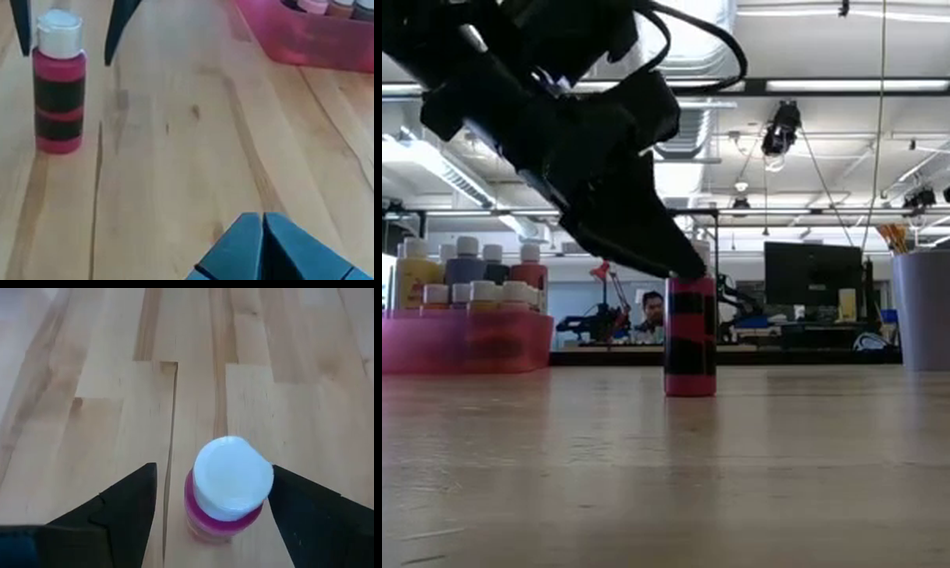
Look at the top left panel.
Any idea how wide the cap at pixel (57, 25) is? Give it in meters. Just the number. 0.024
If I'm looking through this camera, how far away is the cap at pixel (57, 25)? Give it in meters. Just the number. 0.268
